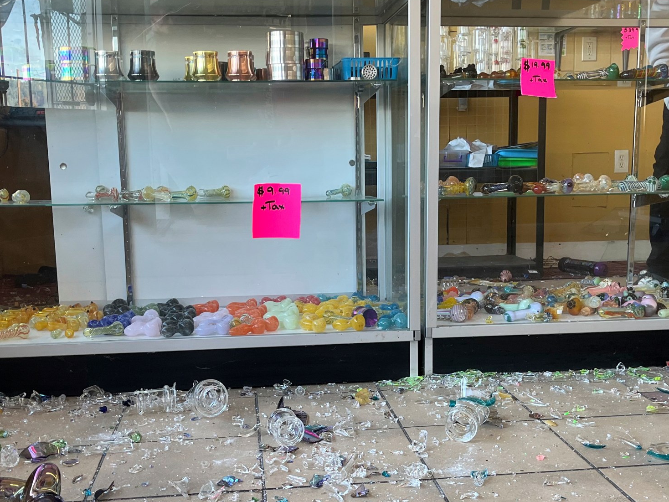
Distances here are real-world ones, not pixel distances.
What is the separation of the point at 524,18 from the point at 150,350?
7.08 ft

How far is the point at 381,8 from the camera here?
2891 millimetres

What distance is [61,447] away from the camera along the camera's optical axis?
2228 mm

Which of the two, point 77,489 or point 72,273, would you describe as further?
point 72,273

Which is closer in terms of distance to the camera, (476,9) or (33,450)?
(33,450)

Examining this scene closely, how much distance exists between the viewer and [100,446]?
2.26 m

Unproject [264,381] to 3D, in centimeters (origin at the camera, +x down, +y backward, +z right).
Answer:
(54, -283, -29)

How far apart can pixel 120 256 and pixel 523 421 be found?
1944 mm

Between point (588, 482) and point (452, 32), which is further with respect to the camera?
point (452, 32)

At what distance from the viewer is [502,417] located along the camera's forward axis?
2.44 meters

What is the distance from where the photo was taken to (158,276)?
10.5 feet

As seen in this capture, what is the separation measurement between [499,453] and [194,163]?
6.05 feet

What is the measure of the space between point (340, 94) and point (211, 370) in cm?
140

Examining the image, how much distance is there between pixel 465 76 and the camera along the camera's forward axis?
289cm

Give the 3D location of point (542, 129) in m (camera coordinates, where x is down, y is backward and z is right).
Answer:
(-0.55, -3.02, 0.94)

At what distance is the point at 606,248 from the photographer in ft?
10.9

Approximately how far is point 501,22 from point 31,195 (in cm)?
221

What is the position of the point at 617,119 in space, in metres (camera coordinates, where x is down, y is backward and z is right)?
(-0.63, -3.15, 1.35)

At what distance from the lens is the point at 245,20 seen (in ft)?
9.89

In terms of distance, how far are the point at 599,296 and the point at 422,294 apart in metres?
0.93

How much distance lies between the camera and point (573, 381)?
284cm
